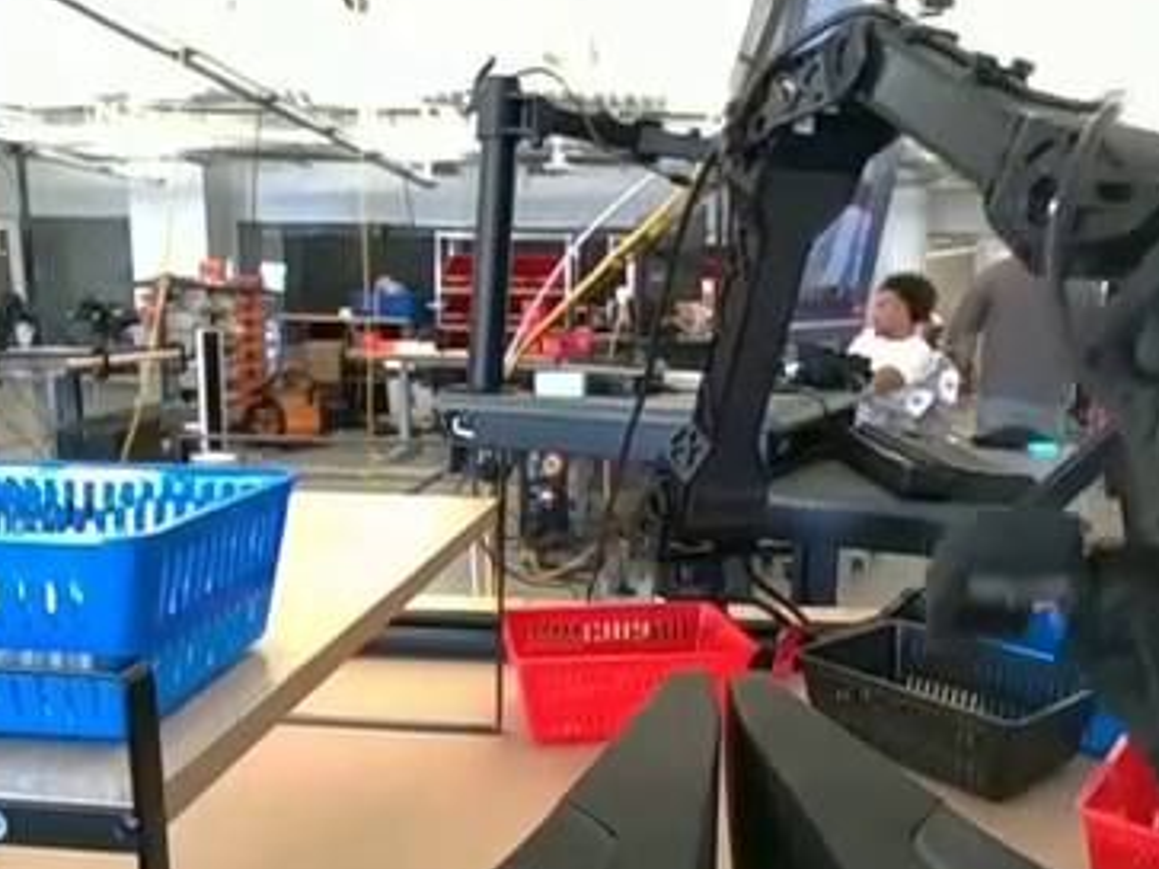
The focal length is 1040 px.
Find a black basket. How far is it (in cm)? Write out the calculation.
Position in the image: (962, 742)
Edge pixels: (799, 653), (1074, 749)
Size in the image = √((1074 - 799)² + (749 - 653)²) = 291 px
Physical size ≈ 16.9 cm
Depth = focal length × physical size / size in the image = 1040 × 16.9 / 291 = 60.4 cm
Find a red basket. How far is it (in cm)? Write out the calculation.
Position in the image: (595, 653)
Edge pixels: (520, 677), (749, 663)
Size in the image = √((749 - 520)² + (677 - 663)²) = 229 px
Physical size ≈ 14.6 cm
Depth = focal length × physical size / size in the image = 1040 × 14.6 / 229 = 66.3 cm
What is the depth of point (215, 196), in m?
4.069
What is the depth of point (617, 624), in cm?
70.8
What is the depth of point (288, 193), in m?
4.074
